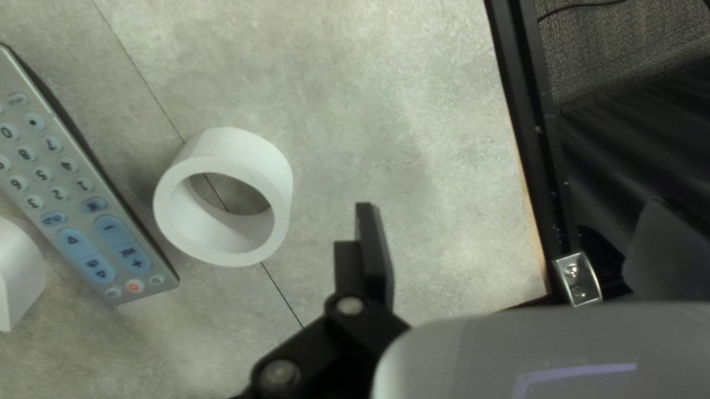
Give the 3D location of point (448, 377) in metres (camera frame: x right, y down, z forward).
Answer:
(0.015, 0.029, 0.075)

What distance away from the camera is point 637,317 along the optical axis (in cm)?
8.5

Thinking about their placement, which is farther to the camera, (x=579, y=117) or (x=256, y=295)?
(x=579, y=117)

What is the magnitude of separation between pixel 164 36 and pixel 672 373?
0.230 metres

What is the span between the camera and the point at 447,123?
250mm

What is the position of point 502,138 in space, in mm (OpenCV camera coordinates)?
(81, -34, 256)

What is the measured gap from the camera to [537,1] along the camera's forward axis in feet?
3.417

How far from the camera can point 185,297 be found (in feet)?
0.968

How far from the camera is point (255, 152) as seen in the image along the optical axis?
228 mm

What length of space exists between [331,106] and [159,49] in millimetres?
88

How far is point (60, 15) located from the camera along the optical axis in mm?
212

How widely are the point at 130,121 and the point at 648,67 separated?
1.232 m

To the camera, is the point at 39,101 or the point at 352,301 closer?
the point at 352,301

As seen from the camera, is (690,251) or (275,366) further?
(690,251)

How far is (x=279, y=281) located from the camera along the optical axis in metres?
0.293

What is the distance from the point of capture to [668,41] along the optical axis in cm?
109.7

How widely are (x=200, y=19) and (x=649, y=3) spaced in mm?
1165

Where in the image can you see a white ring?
(275, 169)
